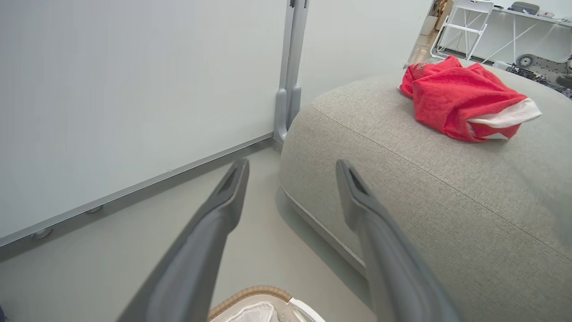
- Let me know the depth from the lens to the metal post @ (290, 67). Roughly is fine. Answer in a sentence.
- I'd say 700 millimeters.
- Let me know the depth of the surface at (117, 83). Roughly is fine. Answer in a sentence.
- I'd say 399 millimeters.
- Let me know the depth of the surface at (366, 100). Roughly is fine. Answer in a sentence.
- I'd say 421 millimeters.
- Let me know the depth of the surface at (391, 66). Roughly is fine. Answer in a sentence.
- I'd say 1202 millimeters.
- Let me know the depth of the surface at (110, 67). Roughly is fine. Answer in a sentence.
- I'd say 379 millimeters.
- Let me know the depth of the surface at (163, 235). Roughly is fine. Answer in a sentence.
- I'd say 516 millimeters.
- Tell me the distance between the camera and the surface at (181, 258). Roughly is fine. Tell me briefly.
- Roughly 61 millimeters.
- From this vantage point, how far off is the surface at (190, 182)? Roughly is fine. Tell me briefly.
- Around 654 millimeters.
